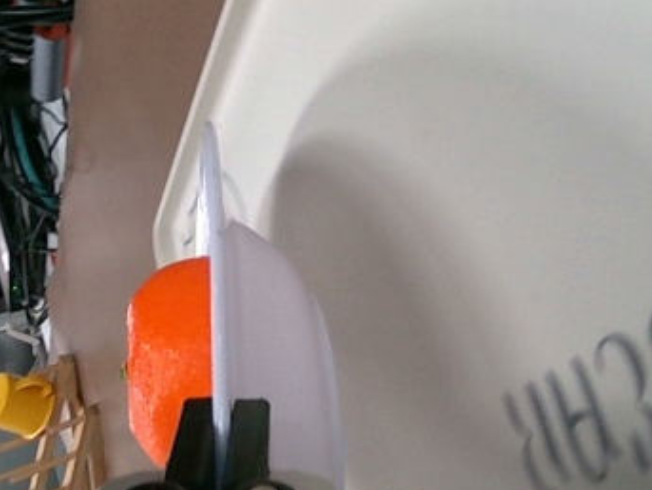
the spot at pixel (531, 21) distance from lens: 18 cm
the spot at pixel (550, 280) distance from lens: 20 cm
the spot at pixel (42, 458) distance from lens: 103 cm
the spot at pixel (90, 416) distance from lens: 90 cm
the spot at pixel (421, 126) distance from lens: 23 cm
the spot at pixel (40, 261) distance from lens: 98 cm
